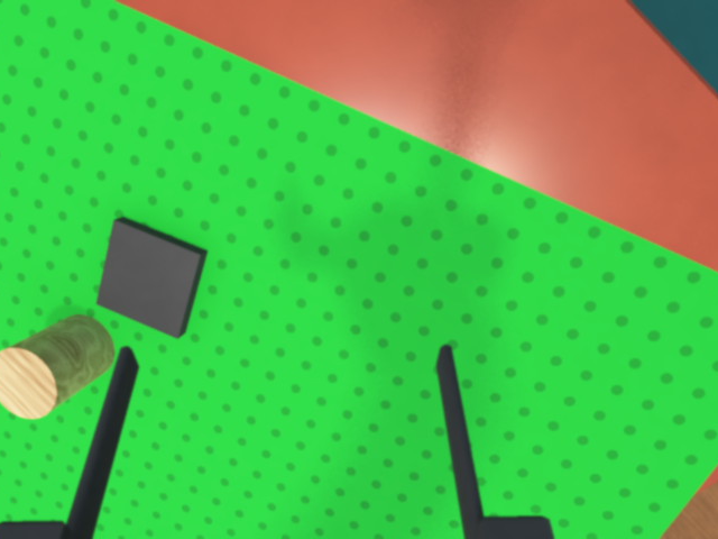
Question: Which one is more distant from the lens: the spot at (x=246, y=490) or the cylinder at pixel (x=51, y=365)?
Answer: The farther one is the spot at (x=246, y=490).

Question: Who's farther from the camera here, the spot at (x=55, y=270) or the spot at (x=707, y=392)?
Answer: The farther one is the spot at (x=55, y=270).

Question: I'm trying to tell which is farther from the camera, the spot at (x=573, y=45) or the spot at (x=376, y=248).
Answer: It would be the spot at (x=376, y=248).

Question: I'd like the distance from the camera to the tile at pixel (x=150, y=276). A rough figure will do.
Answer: About 0.32 m from the camera.

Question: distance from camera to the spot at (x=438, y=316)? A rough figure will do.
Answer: Roughly 0.30 m.

